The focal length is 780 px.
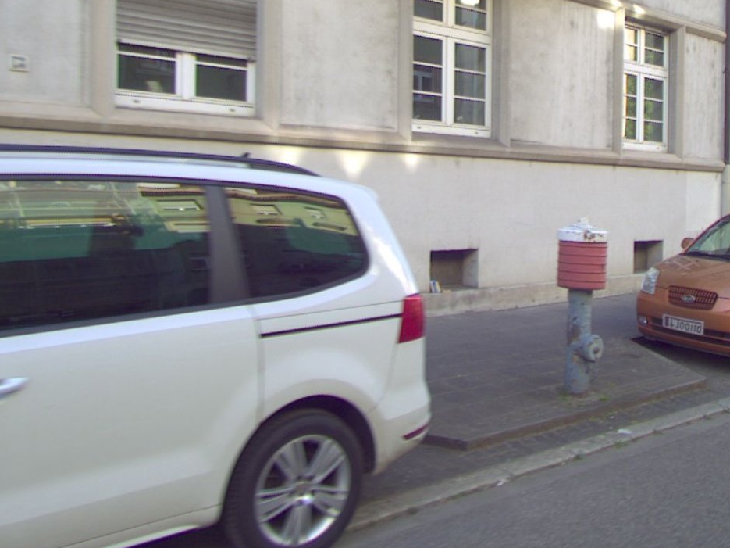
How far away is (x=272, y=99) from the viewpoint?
7.55 meters

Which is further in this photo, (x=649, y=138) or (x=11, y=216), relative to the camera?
(x=649, y=138)

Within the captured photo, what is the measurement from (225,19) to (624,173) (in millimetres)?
6182

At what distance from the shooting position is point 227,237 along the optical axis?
3327 mm

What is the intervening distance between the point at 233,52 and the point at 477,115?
355 centimetres

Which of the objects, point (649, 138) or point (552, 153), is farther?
point (649, 138)

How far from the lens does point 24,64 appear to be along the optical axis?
6416 mm

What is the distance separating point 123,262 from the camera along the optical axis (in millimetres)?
3080

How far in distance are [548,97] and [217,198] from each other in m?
7.42

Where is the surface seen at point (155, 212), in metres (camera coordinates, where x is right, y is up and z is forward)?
(-0.82, 0.24, 3.17)

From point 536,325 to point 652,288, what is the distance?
4.20 ft

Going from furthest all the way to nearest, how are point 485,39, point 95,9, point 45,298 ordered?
point 485,39, point 95,9, point 45,298

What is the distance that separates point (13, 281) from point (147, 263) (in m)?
0.48

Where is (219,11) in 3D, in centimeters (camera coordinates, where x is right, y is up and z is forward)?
(-137, 241, 739)

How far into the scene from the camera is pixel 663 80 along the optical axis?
38.3ft

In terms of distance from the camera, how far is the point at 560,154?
9955 mm

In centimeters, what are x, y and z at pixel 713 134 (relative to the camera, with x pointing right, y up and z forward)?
(575, 219, 1212)

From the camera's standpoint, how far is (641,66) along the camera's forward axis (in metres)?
11.1

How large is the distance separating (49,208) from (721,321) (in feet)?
19.5

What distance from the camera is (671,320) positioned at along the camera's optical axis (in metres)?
7.22

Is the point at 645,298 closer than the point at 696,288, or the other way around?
the point at 696,288

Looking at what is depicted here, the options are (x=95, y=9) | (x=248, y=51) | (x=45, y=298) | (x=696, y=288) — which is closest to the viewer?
(x=45, y=298)

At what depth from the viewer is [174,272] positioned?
10.4 ft
